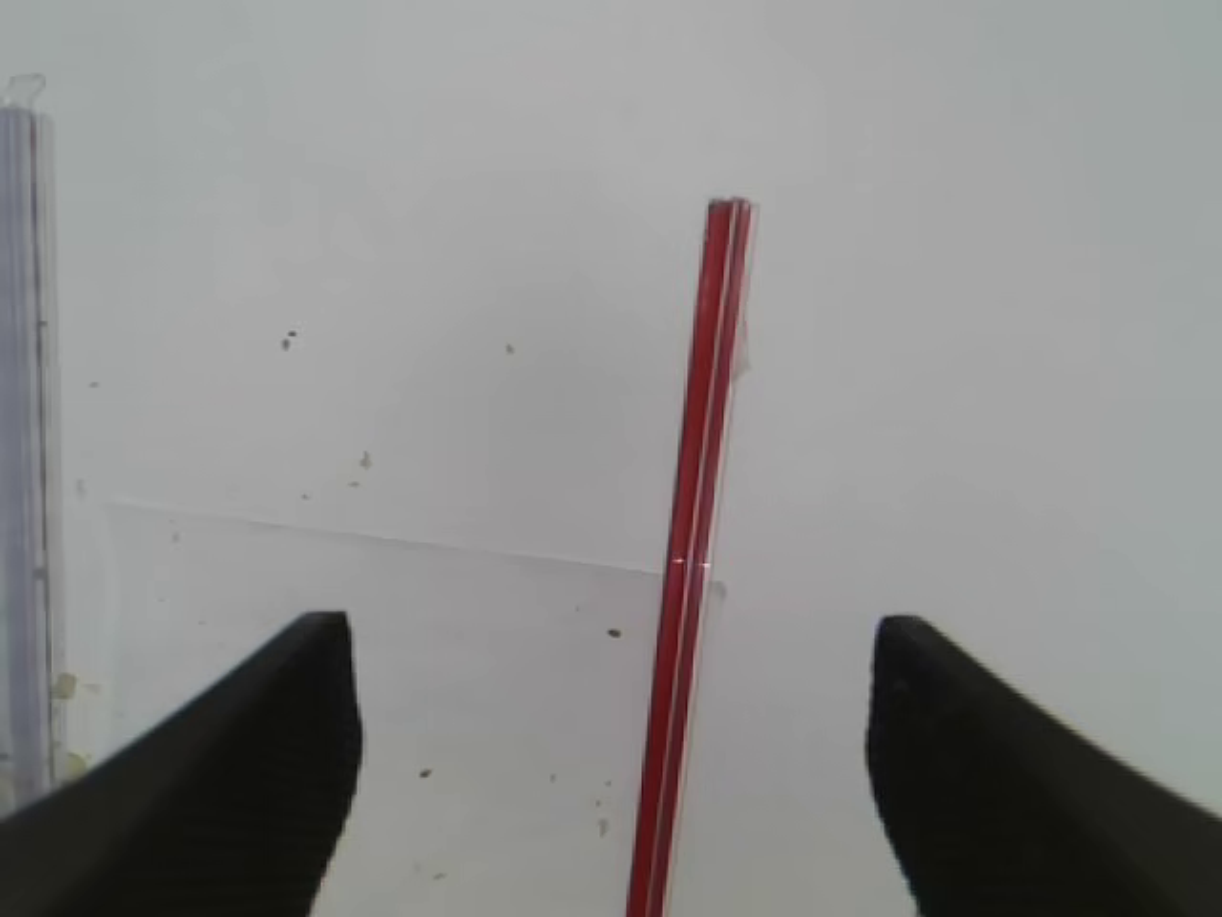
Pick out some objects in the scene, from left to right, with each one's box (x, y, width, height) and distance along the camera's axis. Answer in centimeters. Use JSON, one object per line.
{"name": "clear plastic tube", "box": [0, 76, 55, 734], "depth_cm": 22.9}
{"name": "dark red stick", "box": [626, 201, 126, 716], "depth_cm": 22.7}

